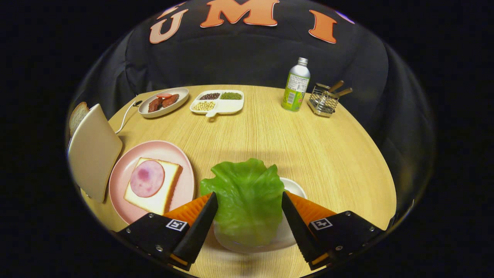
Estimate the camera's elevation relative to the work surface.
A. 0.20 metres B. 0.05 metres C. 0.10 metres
A. 0.20 metres
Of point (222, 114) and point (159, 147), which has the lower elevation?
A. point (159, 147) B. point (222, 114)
B. point (222, 114)
